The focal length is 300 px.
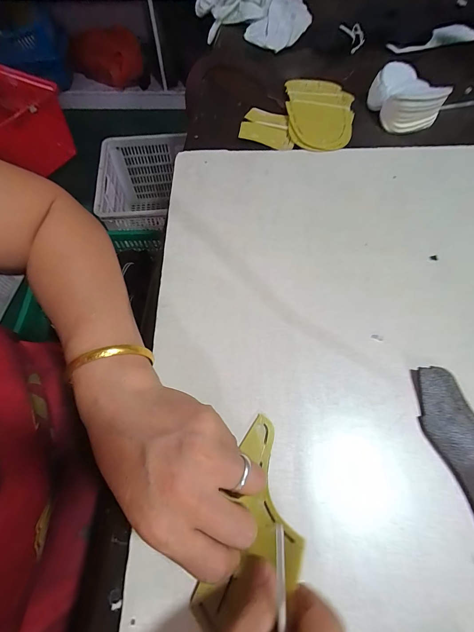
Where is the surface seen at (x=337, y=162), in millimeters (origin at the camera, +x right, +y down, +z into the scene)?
(143, -219, 421)

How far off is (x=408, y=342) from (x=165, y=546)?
10.42 inches

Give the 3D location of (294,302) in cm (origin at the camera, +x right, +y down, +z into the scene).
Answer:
(6.0, -1.4, 31.0)

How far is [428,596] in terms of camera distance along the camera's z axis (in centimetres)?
20.4

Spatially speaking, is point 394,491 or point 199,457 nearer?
point 199,457

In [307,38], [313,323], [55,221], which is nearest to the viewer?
[55,221]

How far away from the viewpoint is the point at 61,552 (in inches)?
10.46

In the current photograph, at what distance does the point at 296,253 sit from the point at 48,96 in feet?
6.02

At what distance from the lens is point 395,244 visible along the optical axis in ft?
1.13

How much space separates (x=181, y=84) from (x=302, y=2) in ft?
4.77

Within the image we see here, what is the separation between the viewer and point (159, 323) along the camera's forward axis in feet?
0.97

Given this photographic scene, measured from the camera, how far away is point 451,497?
231 millimetres

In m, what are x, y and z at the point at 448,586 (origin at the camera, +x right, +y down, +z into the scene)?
(0.148, 0.189, 0.206)

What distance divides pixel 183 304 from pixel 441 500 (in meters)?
0.28

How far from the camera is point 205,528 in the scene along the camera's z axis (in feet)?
0.54

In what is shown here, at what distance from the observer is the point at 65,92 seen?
187.4 cm

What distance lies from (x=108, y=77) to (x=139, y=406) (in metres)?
2.25

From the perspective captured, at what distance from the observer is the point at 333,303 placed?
0.31 m

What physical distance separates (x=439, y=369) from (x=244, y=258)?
221mm

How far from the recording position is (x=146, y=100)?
5.974 ft

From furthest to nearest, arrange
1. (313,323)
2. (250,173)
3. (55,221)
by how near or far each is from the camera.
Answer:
(250,173), (313,323), (55,221)

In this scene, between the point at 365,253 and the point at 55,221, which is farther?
the point at 365,253
